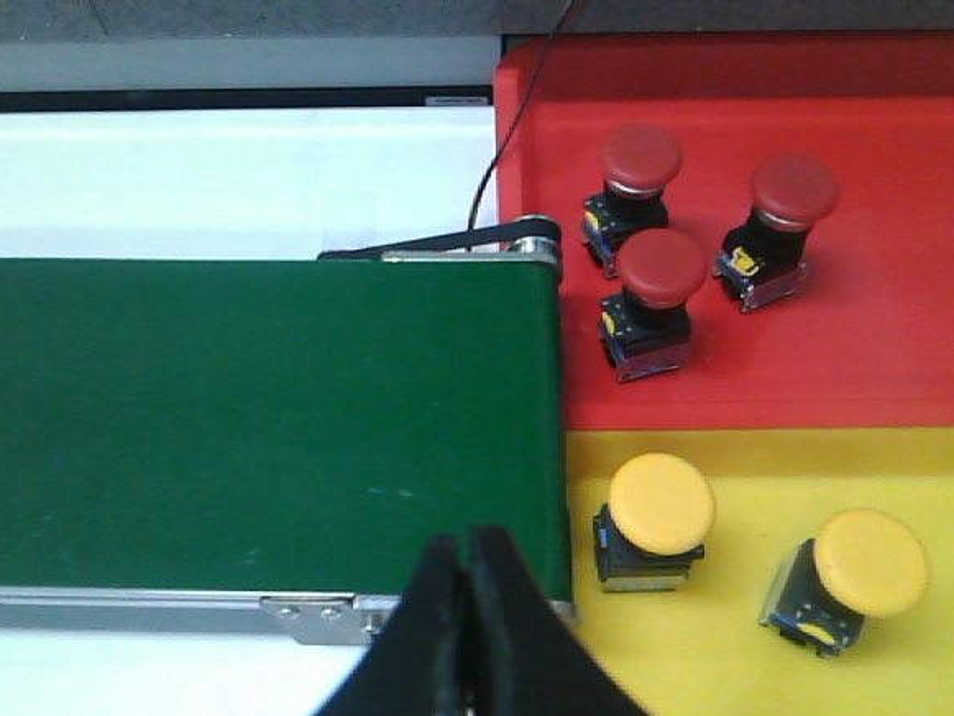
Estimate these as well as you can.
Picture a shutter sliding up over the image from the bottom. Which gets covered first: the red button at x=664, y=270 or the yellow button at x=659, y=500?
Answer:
The yellow button.
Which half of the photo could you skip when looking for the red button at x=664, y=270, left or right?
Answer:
Left.
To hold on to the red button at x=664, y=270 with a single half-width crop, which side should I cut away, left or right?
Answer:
Left.
